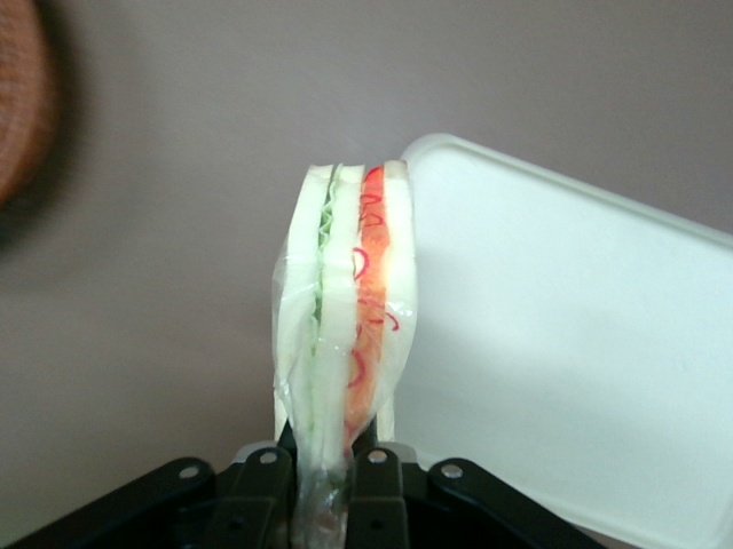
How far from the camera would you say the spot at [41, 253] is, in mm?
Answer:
377 millimeters.
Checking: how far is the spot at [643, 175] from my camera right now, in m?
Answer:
About 0.346 meters.
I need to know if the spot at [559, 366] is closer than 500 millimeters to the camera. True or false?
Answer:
True.
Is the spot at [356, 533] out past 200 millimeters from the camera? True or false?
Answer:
False.
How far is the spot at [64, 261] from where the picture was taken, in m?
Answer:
The depth is 0.378 meters.
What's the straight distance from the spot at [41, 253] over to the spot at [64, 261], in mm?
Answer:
Around 21 millimeters.
